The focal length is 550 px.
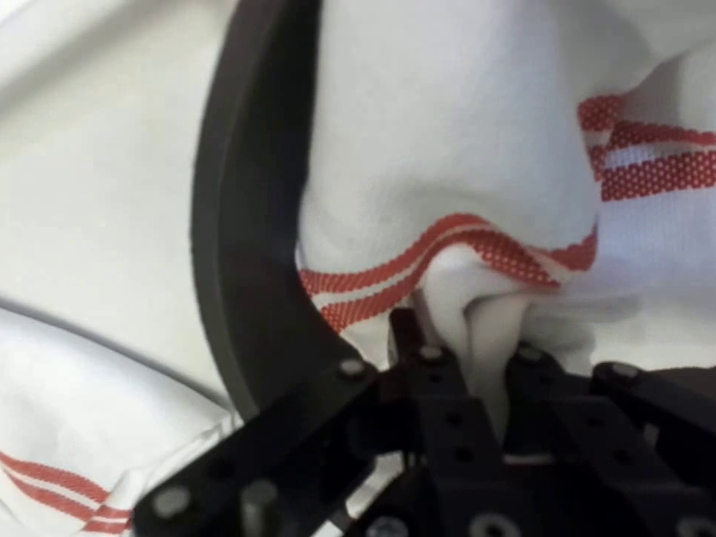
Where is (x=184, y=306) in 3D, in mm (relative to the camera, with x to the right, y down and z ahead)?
(-73, 16, 227)

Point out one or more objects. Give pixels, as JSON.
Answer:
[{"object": "red-striped dish towel", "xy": [447, 133]}]

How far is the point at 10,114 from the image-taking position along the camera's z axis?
0.178m

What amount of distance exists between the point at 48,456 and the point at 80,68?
220mm

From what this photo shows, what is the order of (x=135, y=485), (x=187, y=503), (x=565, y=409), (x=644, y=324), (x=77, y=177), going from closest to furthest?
1. (x=187, y=503)
2. (x=565, y=409)
3. (x=644, y=324)
4. (x=77, y=177)
5. (x=135, y=485)

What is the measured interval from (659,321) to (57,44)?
0.184 metres

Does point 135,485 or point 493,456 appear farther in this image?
point 135,485

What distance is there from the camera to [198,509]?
8.0cm

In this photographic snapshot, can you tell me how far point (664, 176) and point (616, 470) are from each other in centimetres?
8.3

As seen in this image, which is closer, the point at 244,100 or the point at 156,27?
the point at 244,100

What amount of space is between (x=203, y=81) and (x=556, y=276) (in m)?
0.115

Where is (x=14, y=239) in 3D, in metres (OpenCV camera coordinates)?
(-0.138, -0.012, 0.216)

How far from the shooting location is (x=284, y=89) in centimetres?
12.9

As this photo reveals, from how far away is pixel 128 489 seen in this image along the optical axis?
30.9cm

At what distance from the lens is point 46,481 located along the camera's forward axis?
295 millimetres

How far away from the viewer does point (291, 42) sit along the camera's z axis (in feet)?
0.392

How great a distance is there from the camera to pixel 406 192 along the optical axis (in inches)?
4.95

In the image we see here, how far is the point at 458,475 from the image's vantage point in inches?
3.31
